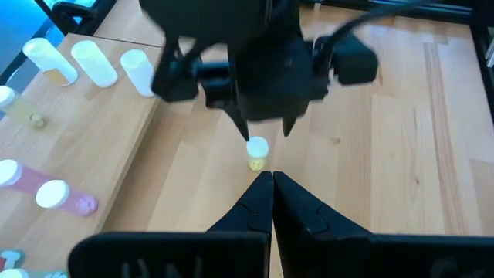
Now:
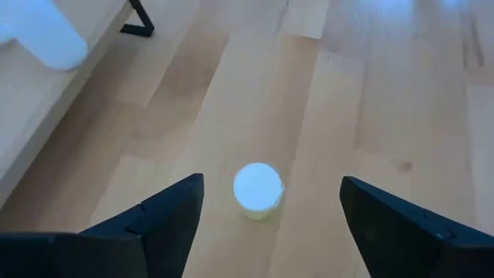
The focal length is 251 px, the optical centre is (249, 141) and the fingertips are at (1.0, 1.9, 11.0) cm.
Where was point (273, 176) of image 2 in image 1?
[265, 140]
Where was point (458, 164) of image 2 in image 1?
[365, 138]
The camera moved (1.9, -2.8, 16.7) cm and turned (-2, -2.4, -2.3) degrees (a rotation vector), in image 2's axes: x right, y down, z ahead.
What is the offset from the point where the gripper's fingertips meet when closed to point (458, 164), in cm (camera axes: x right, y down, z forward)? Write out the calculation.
Match in image 1: (365, 138)
Lens distortion: small
With the camera's turn undone = (365, 138) rotated by (2, 2.4, 2.3) degrees = (378, 134)
Parallax in x = 378 - 458 = -80 px
Pixels from centre = 378 - 249 = 129 px
Depth = (focal length · move right - pixels from centre · move ahead) / parallax = (251 · 1.9 - 129 · 16.7) / (-80) = (476.9 - 2154.3) / (-80) = -1677.4 / (-80) = 21.0 cm
Right of the camera ≈ 17.8 cm
Down from the camera ≈ 1.9 cm
Offset = (right, down, depth) - fingertips = (17.8, 1.9, 21.0) - (1.0, 1.9, 11.0) = (16.8, 0.0, 10.0) cm
If I closed now, would that point be between the fingertips? no
